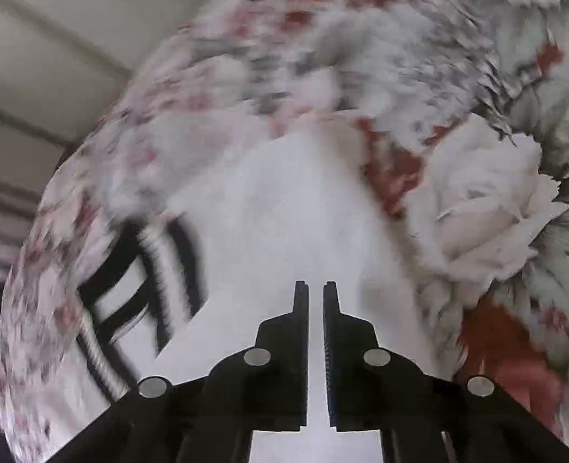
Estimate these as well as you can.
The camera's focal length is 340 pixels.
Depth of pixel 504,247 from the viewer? Approximately 4.0 inches
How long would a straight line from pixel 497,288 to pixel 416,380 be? Approximately 2.5 inches
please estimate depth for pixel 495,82 Approximately 4.3 inches
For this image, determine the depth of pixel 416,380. Approximately 2.7 inches
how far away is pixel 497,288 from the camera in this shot Approximately 4.2 inches
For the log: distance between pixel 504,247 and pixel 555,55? Approximately 3.4 inches
